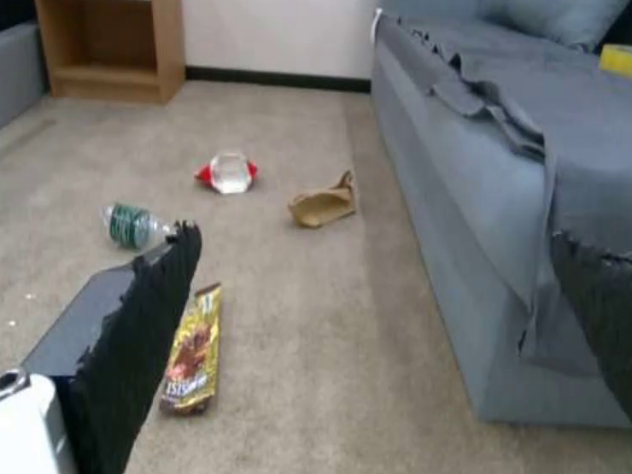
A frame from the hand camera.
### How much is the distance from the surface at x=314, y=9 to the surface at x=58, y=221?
roughly 123.0 centimetres

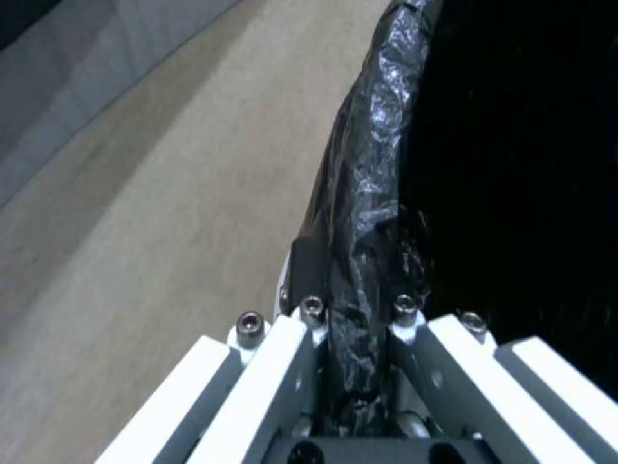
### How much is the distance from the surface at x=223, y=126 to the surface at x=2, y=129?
roughly 29.8 centimetres

